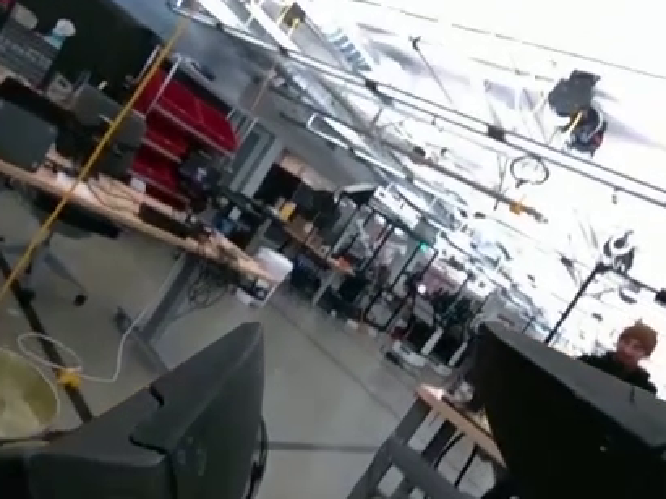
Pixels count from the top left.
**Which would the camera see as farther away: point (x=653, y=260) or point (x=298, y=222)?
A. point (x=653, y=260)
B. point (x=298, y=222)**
B

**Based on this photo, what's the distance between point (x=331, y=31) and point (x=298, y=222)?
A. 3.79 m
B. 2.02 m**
B

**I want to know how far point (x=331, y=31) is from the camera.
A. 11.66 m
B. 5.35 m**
B

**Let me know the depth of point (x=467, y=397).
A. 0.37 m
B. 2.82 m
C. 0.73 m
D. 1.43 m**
B

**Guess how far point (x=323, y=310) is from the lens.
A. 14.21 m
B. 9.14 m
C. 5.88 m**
C

